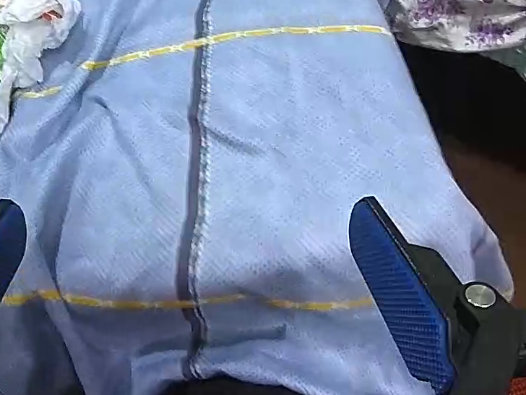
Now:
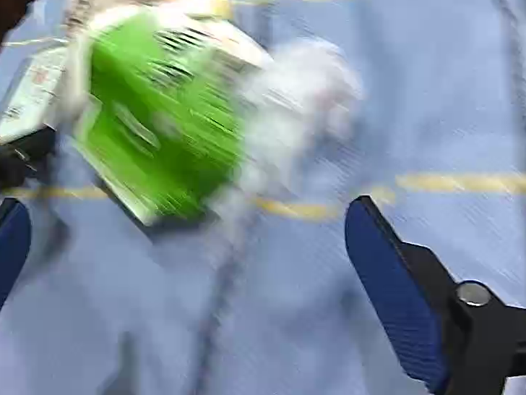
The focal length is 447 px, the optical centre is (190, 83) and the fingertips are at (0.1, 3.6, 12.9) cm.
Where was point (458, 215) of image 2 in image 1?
[140, 71]
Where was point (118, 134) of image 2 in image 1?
out of view
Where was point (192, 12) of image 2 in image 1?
out of view
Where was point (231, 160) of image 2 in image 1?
out of view
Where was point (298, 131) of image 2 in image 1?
[31, 37]
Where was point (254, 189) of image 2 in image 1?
[9, 78]
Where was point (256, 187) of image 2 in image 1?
[9, 77]
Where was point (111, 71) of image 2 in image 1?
out of view
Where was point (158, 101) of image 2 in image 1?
out of view
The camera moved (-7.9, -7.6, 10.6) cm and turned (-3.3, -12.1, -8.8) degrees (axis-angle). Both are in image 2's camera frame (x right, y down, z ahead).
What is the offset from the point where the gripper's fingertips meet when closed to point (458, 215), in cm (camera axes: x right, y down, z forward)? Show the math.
Match in image 1: (140, 71)
Lens distortion: too large to triangulate
Depth ≈ 15.2 cm
Right of the camera ≈ 10.9 cm
Down from the camera ≈ 5.3 cm
From the fingertips = (right, down, depth) - fingertips = (10.9, 5.3, 15.2) - (0.1, 3.6, 12.9) = (10.8, 1.7, 2.3) cm
Between the fingers? no
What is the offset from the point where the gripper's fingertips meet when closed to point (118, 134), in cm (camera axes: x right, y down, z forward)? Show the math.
Match in image 1: out of view, so can't triangulate
Depth ≈ 20.5 cm
Right of the camera = (x - centre x) * depth / focal length = (118 - 190) * 20.5 / 447 = -3.3 cm
Down from the camera = (y - centre y) * depth / focal length = (134 - 83) * 20.5 / 447 = 2.3 cm
From the fingertips = (right, down, depth) - fingertips = (-3.3, 2.3, 20.5) - (0.1, 3.6, 12.9) = (-3.4, -1.3, 7.6) cm
Between the fingers? no
